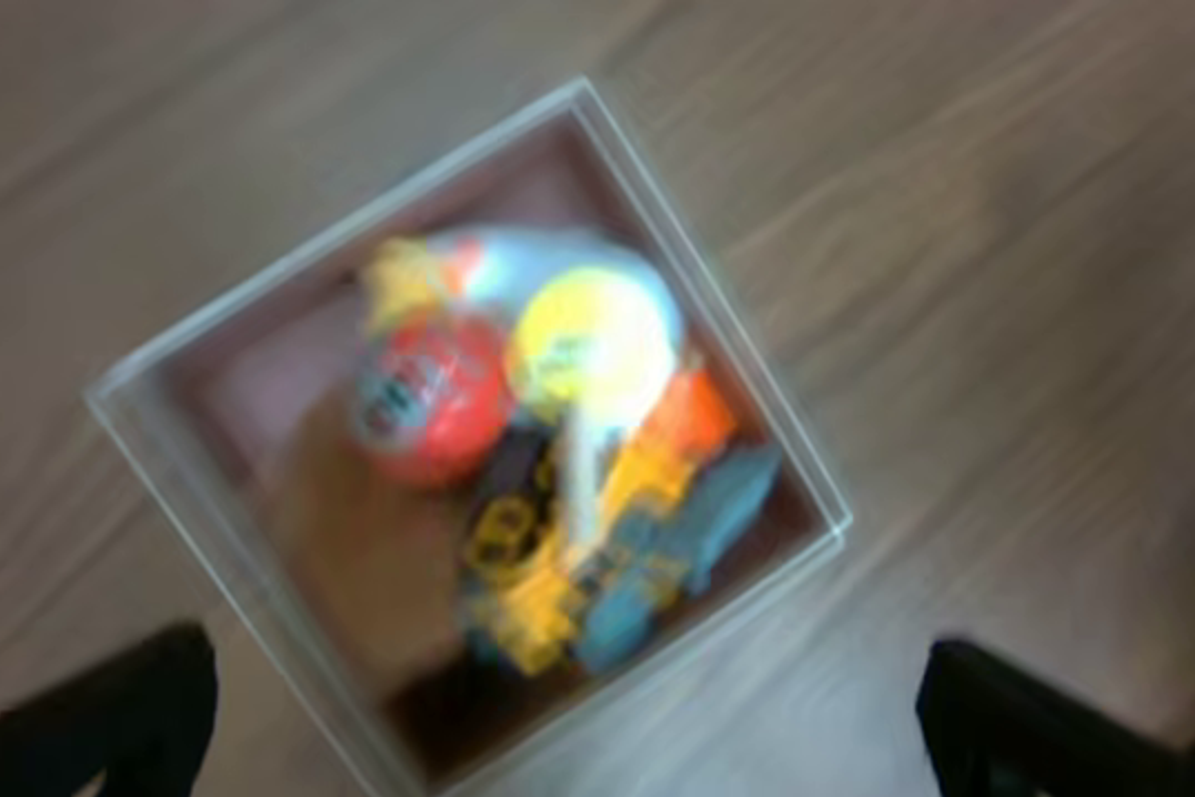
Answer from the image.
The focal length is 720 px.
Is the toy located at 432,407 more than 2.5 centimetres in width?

Yes

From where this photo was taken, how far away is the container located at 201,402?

Somewhere near 32.3 centimetres.

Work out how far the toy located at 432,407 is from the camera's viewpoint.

Around 24.4 centimetres.

